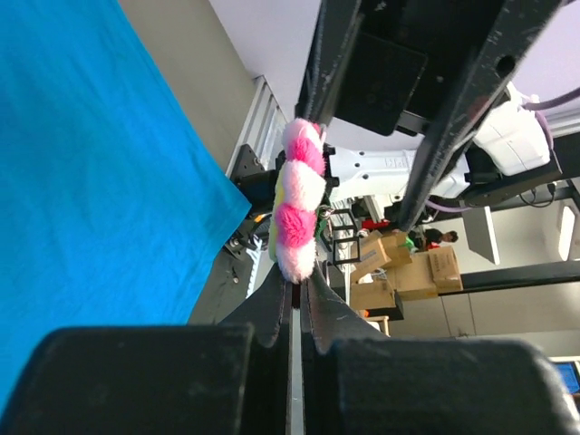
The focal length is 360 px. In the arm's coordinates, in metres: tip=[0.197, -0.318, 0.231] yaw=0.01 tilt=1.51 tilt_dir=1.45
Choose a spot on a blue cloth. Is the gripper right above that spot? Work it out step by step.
Blue cloth: at (120, 210)
Spot straight below the gripper: (6, 322)
Offset right in the picture ≈ 0.051 m
Offset up in the picture ≈ 0.119 m
Picture right, in the arm's axes = (cos(yaw), sin(yaw)) = (cos(0.01), sin(0.01)) = (1.000, 0.010)
Picture up, in the arm's axes = (-sin(yaw), cos(yaw)) = (-0.010, 1.000)
Move = offset right · picture right + offset up · picture up = 0.051 · (1.000, 0.010) + 0.119 · (-0.010, 1.000) = (0.050, 0.120) m
Target = tip + move = (0.197, -0.318) + (0.050, 0.120) = (0.247, -0.198) m
Distance to move = √(0.050² + 0.120²) = 0.130 m
Lined up (within 0.02 m)? 0.130 ≥ 0.02, so no
